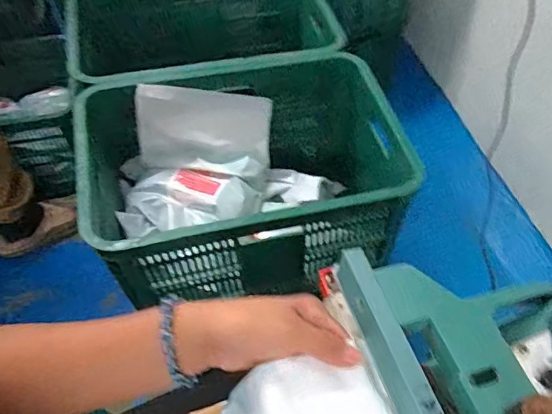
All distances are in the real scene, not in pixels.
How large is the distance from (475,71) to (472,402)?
1.423m

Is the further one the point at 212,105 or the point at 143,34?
the point at 143,34

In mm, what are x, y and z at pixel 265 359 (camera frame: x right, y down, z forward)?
(-7, 113, 324)

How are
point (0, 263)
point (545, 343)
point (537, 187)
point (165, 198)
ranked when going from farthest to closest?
1. point (0, 263)
2. point (537, 187)
3. point (165, 198)
4. point (545, 343)

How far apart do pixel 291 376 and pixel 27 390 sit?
191mm

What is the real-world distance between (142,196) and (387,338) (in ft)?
2.110

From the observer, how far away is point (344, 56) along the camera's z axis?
35.23 inches

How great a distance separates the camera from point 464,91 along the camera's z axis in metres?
1.539

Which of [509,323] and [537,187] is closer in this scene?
[509,323]

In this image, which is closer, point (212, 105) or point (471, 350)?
point (471, 350)

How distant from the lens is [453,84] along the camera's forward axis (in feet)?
5.104

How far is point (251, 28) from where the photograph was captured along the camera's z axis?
1.222 meters

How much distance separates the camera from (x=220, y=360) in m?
0.331

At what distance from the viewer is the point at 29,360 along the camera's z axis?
33.2cm

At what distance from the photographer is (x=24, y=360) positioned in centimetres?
33.2

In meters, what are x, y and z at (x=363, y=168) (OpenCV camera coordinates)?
(0.205, -0.083, 1.055)

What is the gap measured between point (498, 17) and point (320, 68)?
0.849 meters

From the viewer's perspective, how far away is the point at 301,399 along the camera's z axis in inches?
12.25

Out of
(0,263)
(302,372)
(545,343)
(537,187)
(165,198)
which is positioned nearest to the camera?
(302,372)

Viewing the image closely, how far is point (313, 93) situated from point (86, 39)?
57.4cm

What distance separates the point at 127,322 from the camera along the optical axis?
335 mm

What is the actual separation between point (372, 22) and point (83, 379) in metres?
1.446

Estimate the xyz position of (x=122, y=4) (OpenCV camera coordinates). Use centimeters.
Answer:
(-33.1, -43.5, 111.7)
